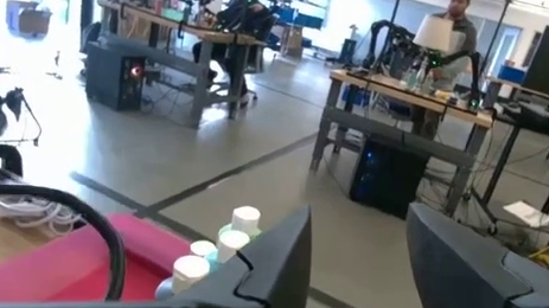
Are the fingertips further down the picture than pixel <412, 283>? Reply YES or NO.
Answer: NO.
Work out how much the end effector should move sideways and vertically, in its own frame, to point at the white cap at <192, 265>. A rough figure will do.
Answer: 12 centimeters to the left / 13 centimeters down.
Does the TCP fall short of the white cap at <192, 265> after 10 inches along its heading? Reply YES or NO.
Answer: NO.
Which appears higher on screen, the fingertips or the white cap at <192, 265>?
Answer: The fingertips.
